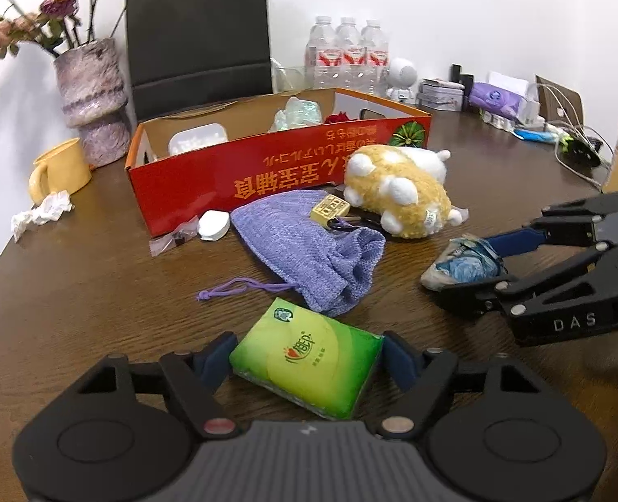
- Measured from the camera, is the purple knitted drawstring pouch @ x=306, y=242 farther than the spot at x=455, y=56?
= no
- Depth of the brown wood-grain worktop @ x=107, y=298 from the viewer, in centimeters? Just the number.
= 19.8
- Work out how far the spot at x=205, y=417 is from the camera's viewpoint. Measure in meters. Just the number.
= 0.061
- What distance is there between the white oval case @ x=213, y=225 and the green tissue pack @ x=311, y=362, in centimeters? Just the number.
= 15.6
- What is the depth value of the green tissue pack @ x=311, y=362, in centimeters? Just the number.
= 13.4
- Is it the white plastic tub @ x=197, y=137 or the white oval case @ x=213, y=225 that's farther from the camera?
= white plastic tub
